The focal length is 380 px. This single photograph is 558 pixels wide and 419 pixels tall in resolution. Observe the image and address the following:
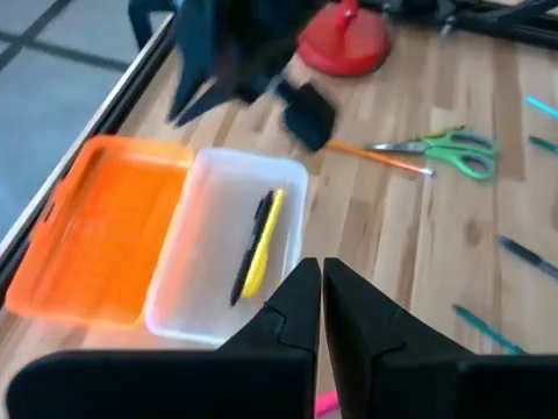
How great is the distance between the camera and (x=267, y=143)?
1.680 feet

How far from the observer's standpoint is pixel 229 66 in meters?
0.226

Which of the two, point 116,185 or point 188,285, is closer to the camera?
point 188,285

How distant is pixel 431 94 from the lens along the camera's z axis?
57.3 centimetres

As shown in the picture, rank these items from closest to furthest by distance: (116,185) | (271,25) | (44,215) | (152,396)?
(152,396) → (271,25) → (44,215) → (116,185)

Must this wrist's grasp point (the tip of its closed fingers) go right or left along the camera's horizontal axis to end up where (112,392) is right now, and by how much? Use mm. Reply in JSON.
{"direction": "left", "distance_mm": 29}

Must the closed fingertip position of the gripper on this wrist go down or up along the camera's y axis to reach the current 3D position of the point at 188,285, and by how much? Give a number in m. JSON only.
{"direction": "down", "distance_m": 0.061}

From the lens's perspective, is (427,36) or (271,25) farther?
(427,36)

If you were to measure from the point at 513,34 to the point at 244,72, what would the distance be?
638 millimetres

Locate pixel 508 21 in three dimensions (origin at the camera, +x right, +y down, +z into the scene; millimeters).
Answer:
(395, -323, 632)

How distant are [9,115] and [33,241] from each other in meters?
1.528

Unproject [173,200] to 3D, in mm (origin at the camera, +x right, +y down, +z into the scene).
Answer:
(-127, -10, 459)

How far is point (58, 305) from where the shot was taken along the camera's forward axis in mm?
389

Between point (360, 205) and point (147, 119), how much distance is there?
31.3 cm

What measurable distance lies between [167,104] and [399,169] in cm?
33.5

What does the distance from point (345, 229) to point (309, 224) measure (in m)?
0.044

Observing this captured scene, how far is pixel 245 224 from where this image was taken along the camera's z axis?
1.461 feet

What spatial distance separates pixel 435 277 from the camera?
42.3cm

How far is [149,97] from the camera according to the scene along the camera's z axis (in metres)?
0.545

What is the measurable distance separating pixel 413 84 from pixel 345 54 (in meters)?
0.116

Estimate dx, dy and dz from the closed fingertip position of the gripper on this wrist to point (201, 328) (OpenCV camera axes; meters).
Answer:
(-0.092, 0.101, 0.273)

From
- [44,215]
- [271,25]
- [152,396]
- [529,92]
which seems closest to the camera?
[152,396]

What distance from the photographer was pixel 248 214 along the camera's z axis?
0.452m

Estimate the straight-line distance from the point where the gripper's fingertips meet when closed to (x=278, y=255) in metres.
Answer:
0.321

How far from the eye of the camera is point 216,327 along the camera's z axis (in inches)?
15.09

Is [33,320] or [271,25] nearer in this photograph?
[271,25]

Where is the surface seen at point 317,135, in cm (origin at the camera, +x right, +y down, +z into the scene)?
(3.0, -5.5, 28.3)
